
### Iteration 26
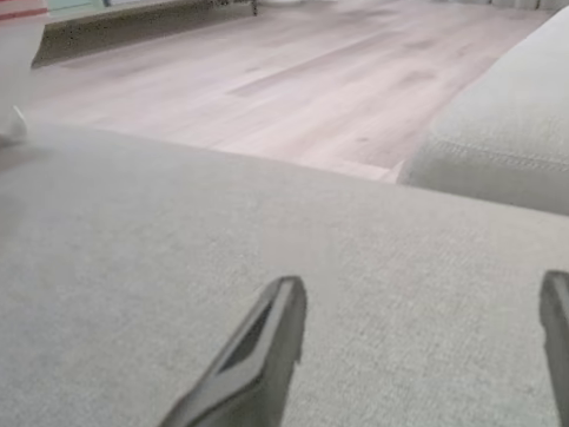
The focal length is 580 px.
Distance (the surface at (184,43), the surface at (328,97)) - 3.3 feet
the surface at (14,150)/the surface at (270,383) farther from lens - The surface at (14,150)
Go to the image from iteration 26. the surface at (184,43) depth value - 8.7 feet
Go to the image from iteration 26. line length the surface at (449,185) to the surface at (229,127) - 3.8 feet

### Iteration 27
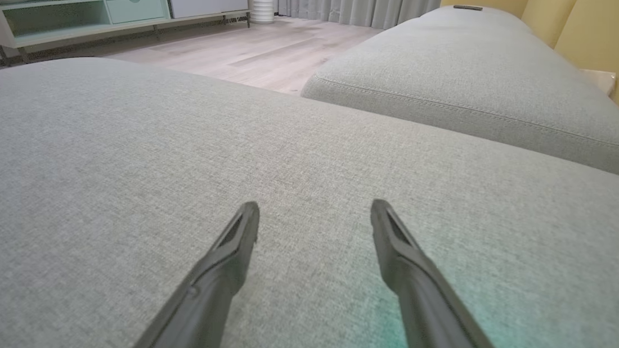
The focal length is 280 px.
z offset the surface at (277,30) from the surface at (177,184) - 8.9 feet
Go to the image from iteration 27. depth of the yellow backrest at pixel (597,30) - 2.5 feet
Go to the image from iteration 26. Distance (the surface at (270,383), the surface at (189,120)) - 5.6 feet
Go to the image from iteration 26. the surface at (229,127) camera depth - 5.5 feet
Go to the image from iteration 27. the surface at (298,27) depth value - 10.2 feet
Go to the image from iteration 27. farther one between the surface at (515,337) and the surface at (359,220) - The surface at (359,220)
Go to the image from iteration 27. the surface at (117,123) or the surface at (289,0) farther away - The surface at (289,0)
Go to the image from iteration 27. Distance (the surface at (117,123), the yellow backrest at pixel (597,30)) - 3.8 feet
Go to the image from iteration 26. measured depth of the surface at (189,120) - 5.7 feet
